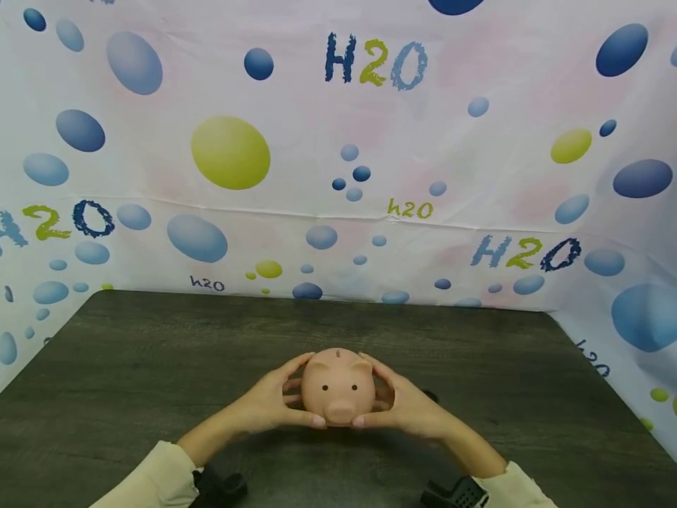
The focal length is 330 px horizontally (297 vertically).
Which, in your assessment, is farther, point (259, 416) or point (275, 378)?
point (275, 378)

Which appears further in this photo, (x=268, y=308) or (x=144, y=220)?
(x=268, y=308)

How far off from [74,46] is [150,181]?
0.702 feet

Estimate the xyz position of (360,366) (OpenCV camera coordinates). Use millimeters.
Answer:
(28, 161, 430)

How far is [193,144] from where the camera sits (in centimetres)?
49.8

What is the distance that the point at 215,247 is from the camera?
2.105 feet

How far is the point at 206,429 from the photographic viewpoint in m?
0.360

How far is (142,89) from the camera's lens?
447mm

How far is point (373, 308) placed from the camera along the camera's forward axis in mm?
731

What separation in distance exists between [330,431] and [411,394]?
0.500 ft

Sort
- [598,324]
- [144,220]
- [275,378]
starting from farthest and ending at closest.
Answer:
[598,324], [144,220], [275,378]

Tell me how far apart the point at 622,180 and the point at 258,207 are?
59.9 cm

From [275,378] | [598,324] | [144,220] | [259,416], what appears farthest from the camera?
[598,324]

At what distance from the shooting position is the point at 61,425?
44.8cm

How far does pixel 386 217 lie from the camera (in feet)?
1.975

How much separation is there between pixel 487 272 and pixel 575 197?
0.669 ft

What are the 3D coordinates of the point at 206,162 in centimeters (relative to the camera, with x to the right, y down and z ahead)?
(-21.0, -16.1, 51.4)

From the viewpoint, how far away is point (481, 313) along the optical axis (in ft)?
2.474

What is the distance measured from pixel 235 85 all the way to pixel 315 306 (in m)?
0.478

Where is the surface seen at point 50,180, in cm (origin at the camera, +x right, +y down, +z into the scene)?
(-49.3, -13.9, 53.7)

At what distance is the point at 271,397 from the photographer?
1.337 ft

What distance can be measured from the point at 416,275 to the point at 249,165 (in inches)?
15.90

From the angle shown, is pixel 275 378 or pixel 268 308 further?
pixel 268 308
